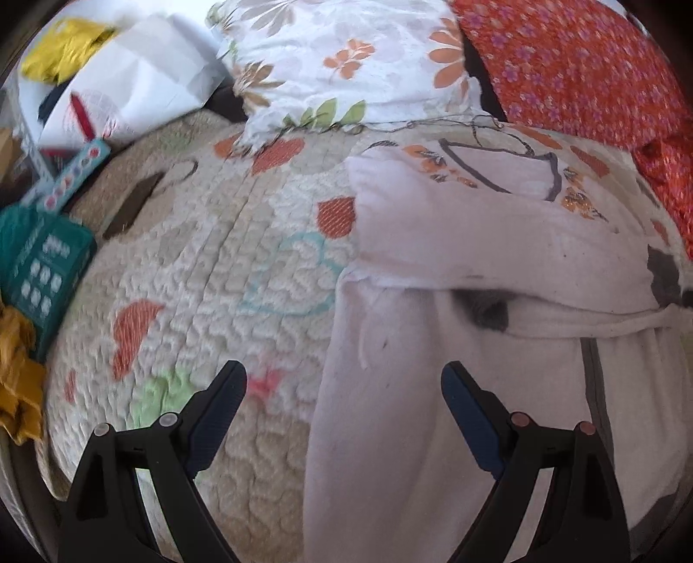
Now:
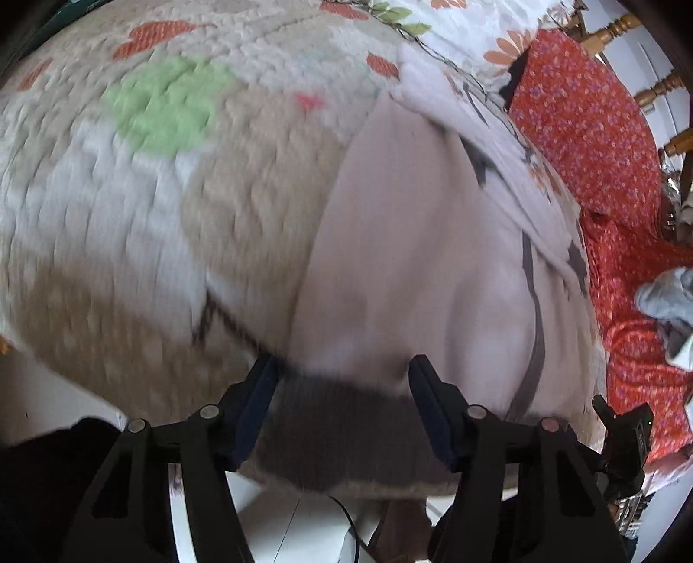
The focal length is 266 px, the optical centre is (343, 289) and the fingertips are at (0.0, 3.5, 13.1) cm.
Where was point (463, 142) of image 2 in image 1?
[455, 294]
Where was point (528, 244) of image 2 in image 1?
[591, 346]
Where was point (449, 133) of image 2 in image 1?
[432, 294]
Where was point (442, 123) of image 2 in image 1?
[418, 287]
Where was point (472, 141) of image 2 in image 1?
[466, 286]
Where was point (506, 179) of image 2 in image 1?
[535, 294]
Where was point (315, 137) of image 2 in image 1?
[279, 434]
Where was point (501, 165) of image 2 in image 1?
[518, 284]
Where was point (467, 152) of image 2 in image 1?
[466, 305]
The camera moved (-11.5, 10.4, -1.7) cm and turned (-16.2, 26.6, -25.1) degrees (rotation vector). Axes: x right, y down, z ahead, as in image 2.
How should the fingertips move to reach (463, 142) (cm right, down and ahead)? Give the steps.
Same point in image 1: (455, 294)
Lens distortion: too large to triangulate
Depth ≈ 20.4 cm
Right of the camera ≈ 11.3 cm
Down from the camera ≈ -13.8 cm
Offset = (right, down, depth) − fingertips = (11.3, -13.8, 20.4) − (0.0, 3.5, 13.1) = (11.3, -17.3, 7.3) cm
Is that point where the fingertips would close? no
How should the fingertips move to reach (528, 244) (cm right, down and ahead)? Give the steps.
Same point in image 1: (591, 346)
Lens distortion: noticeable, but triangulation still works here
With the camera's turn undone = (591, 346) rotated by (16.2, -26.6, 25.1) degrees = (399, 318)
Shift in x = 399 − 528 = -129 px
Pixels from centre = 399 − 343 = 56 px
Depth = (focal length × move right − pixels from centre × move ahead) / shift = (266 × (-11.5) − 56 × (-1.7)) / (-129) = (-3059 − (-95.2)) / (-129) = -2963.8 / (-129) = 23.0 cm
Right of the camera ≈ 19.6 cm
Down from the camera ≈ -4.8 cm
Offset = (right, down, depth) − fingertips = (19.6, -4.8, 23.0) − (0.0, 3.5, 13.1) = (19.6, -8.3, 9.9) cm
Is that point where the fingertips would close? no
